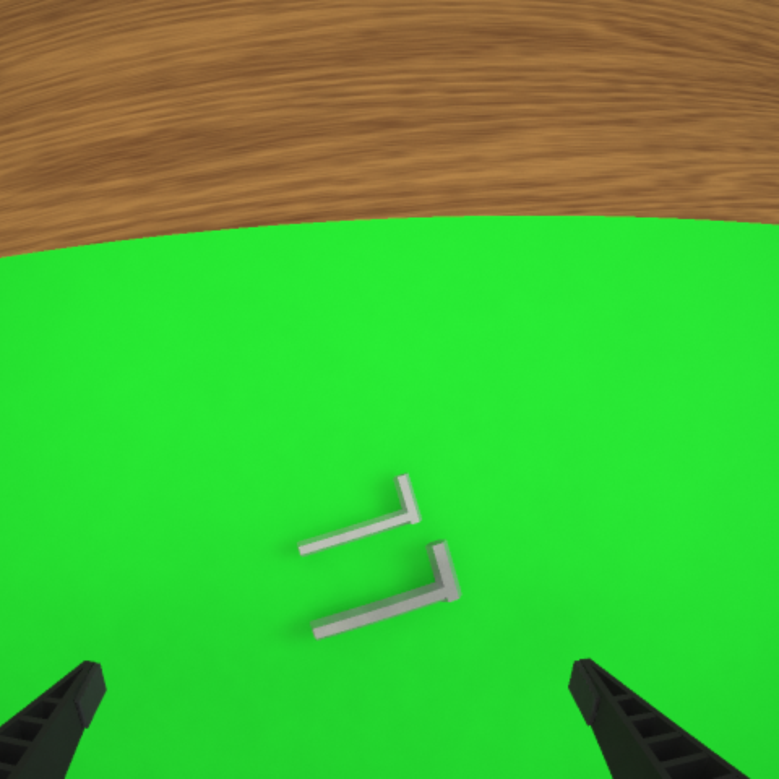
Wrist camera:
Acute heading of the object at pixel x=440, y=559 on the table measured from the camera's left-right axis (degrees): 17
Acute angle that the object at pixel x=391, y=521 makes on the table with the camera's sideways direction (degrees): 17
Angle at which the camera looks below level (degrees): 81
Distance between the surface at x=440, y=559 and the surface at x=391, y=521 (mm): 18
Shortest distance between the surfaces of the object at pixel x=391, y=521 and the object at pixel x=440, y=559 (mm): 8
